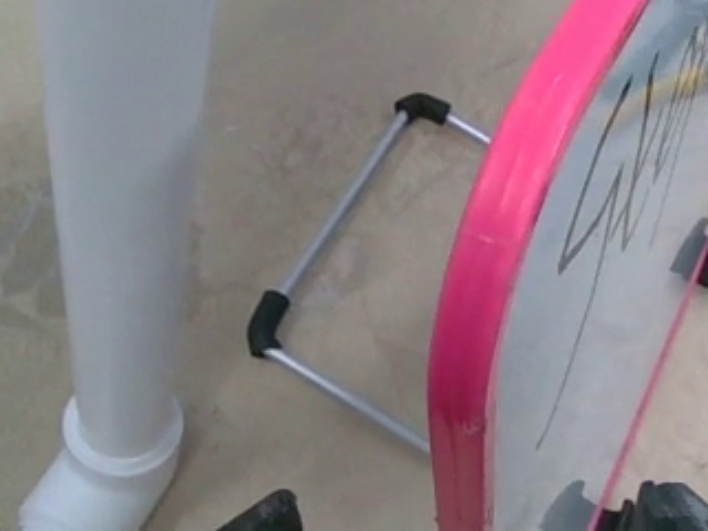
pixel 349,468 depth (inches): 14.0
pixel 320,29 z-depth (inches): 18.1
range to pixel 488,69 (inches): 18.6
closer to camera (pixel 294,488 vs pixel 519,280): pixel 519,280
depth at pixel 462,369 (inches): 3.8
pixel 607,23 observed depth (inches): 3.8
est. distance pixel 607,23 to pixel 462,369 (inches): 1.5
